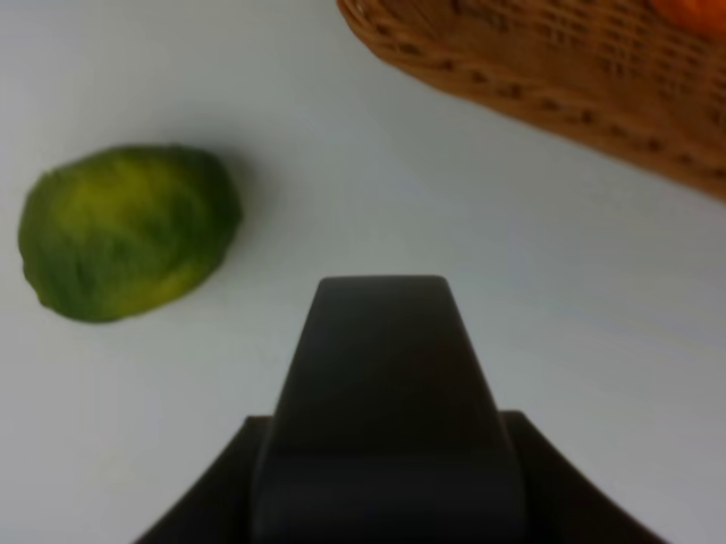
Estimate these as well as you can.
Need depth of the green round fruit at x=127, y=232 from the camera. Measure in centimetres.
Around 23.8 cm.

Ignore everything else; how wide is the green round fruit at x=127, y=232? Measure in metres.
Around 0.060 m.

